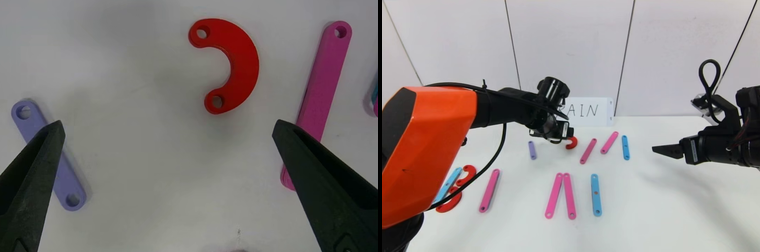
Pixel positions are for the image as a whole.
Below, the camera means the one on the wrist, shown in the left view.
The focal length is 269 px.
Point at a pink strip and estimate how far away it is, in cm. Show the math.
Position in the image: (319, 96)
Edge pixels: (310, 74), (337, 82)
Apparent size = √((337 - 310)² + (82 - 74)²) = 28 px
Actual size ≈ 2.0 cm
Distance from the camera = focal length × actual size / apparent size = 269 × 2.0 / 28 = 19.2 cm
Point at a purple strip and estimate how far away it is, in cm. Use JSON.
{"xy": [68, 179], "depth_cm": 19.2}
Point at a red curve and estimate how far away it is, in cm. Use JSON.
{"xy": [246, 65], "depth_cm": 19.6}
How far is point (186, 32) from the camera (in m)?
0.20
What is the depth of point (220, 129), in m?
0.20
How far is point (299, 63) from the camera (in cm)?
20.1
